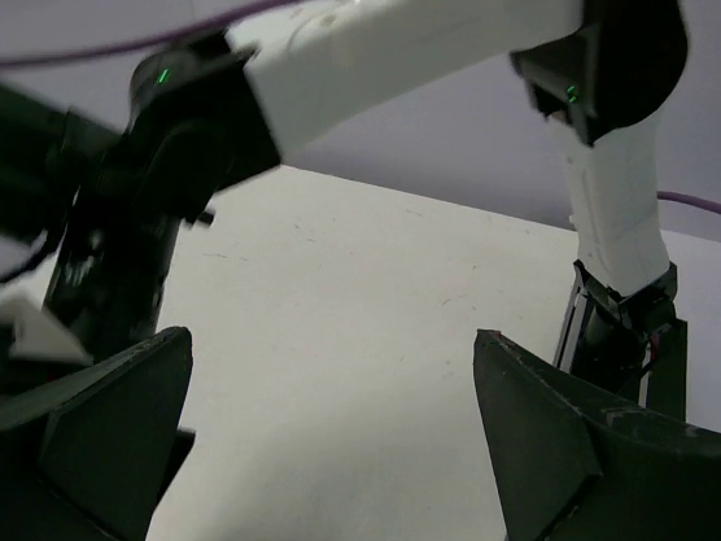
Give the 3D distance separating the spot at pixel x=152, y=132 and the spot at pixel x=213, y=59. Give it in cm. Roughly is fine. Approx. 5 cm.
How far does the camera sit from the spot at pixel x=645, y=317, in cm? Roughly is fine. Approx. 49 cm.
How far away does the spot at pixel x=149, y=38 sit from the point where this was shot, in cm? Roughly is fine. Approx. 84 cm.
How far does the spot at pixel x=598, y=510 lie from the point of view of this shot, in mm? Approx. 73 mm.
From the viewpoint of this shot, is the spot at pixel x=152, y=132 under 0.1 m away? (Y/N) N.
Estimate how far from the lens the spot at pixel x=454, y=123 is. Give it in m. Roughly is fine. Approx. 0.82 m.
